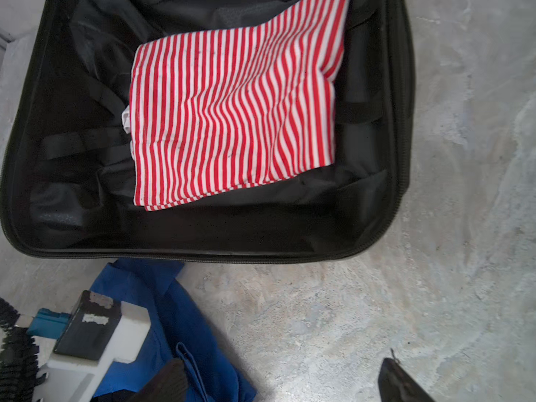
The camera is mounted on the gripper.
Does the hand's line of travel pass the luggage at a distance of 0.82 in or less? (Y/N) N
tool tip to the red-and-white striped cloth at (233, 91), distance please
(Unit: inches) roughly 10.4 in
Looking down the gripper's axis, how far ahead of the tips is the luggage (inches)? roughly 7.1 in
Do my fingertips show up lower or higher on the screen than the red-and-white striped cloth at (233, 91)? lower
